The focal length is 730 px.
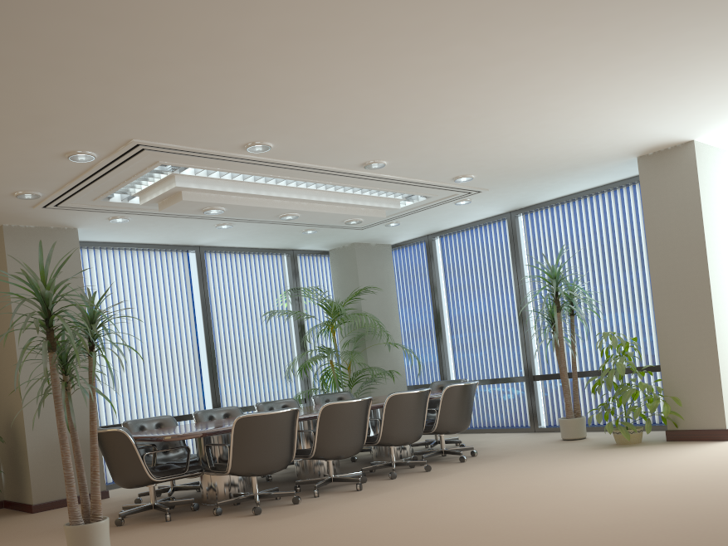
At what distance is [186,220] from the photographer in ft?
28.0

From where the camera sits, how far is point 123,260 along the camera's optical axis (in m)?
9.43

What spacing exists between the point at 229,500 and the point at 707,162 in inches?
231

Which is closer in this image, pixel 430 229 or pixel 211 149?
pixel 211 149

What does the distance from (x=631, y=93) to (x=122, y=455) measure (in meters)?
5.09

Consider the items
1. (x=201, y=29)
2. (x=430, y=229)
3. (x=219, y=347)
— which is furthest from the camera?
(x=430, y=229)

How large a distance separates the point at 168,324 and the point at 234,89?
17.7 feet

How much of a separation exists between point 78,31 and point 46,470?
520 cm

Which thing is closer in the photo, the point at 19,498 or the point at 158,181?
the point at 158,181

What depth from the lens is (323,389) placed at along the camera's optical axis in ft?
34.0

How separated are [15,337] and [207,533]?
141 inches

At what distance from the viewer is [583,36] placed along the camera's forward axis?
4.82 meters

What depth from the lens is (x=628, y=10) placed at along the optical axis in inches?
179

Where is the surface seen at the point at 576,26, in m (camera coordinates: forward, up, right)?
(4.68, 1.48, 1.29)

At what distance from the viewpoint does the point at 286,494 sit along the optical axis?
625cm

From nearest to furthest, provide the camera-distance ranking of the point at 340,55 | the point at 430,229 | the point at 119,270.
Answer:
the point at 340,55
the point at 119,270
the point at 430,229

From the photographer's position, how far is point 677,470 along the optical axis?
19.3 ft

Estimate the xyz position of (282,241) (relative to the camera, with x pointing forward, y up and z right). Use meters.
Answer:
(10.45, 0.44, -1.15)

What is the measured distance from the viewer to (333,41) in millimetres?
4492

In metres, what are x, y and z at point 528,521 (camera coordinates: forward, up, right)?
(4.65, -1.63, 1.08)

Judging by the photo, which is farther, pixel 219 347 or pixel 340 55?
pixel 219 347

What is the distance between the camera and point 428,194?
864 centimetres

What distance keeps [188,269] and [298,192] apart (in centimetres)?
305
